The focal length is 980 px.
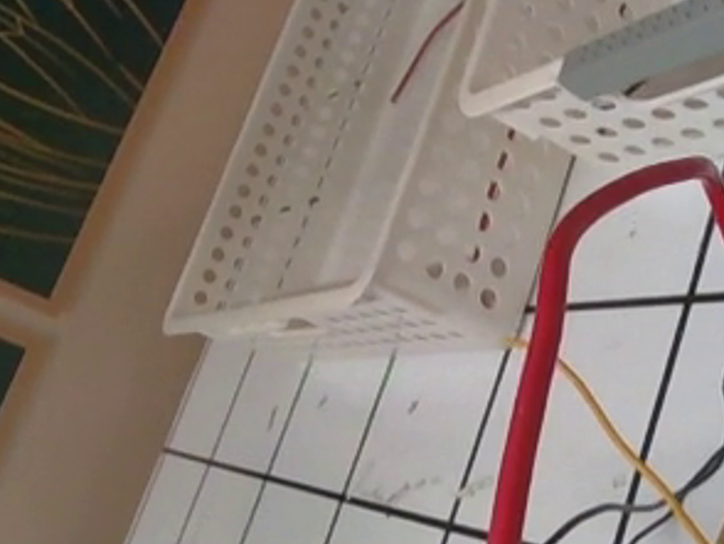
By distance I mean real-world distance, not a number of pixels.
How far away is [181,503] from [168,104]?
36.2 cm

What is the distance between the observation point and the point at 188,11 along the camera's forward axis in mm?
891

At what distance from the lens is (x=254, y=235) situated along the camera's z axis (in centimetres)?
62.6

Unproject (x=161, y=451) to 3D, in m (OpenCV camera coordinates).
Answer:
(-0.168, 0.153, 0.830)

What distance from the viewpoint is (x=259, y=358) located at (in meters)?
0.674

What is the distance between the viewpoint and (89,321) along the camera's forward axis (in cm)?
82.1

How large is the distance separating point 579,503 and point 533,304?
106 mm

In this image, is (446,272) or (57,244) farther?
(57,244)

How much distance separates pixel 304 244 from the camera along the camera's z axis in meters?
0.639

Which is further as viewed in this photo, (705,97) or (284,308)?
(284,308)

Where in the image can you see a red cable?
(520,466)

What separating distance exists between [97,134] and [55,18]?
97mm

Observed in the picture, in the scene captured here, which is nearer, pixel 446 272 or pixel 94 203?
pixel 446 272

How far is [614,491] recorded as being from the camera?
0.329 metres

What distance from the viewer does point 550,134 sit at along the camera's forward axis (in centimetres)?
37.8

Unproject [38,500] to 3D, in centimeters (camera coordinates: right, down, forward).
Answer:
(-25.6, 18.3, 78.6)

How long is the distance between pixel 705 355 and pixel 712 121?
0.081m

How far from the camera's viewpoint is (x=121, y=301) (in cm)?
83.4
